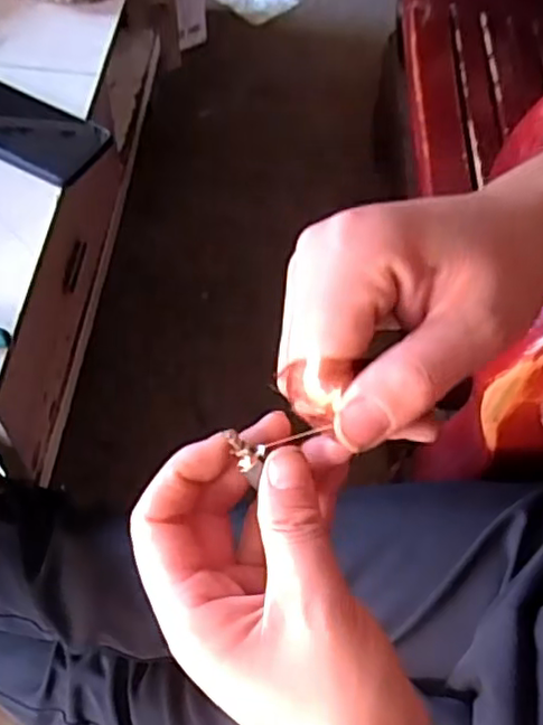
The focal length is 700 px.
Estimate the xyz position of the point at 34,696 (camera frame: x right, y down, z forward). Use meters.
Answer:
(-0.209, 0.294, 0.566)

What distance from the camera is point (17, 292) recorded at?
549 millimetres

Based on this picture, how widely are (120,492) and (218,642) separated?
0.771m

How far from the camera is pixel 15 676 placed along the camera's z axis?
57.6cm

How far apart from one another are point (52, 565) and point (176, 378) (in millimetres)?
511

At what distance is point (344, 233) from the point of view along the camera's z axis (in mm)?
225

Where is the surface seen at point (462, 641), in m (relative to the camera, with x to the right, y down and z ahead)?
(0.131, 0.195, 0.464)

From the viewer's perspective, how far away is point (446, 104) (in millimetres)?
985

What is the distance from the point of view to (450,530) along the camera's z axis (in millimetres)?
495

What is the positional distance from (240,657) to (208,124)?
1.237 meters

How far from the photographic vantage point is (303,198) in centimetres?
134.8

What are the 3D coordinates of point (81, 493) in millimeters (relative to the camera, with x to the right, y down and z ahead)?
(-262, 185, 934)

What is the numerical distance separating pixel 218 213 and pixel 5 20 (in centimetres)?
55.8

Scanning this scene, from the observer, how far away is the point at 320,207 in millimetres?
1355

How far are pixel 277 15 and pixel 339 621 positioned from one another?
1516mm

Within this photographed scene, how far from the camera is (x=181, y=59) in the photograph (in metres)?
1.379

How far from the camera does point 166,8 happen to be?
4.293ft

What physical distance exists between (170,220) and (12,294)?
67.8 centimetres
